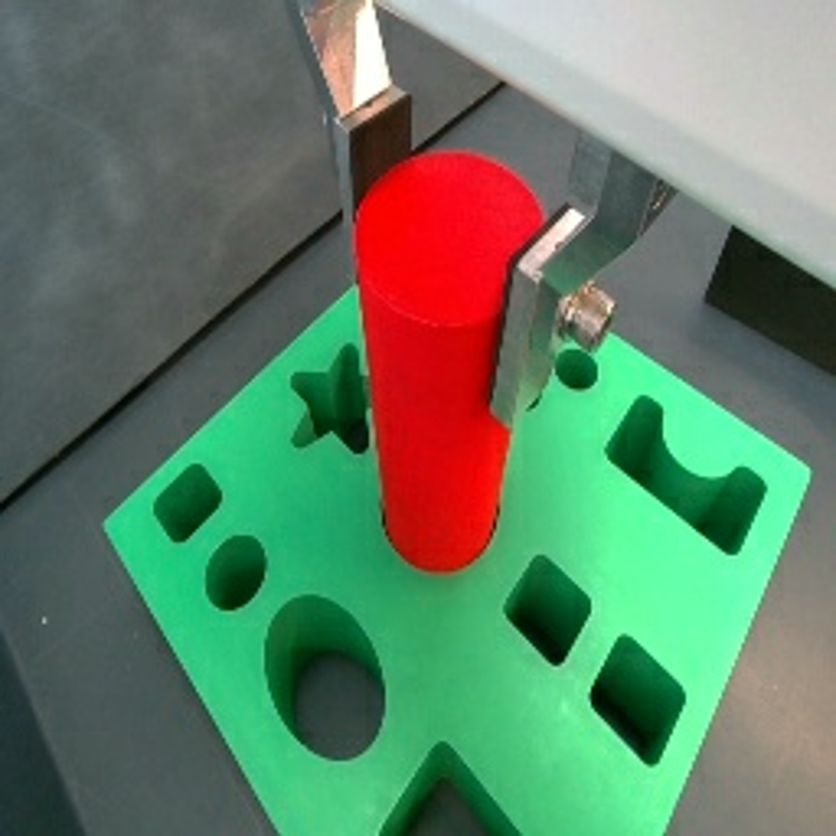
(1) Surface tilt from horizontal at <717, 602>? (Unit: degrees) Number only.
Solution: 0
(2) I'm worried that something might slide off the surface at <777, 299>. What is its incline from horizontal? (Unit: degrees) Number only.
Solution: 90
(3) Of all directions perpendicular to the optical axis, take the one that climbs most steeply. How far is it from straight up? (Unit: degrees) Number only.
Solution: 51
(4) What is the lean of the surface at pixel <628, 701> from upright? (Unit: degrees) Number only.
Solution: 2
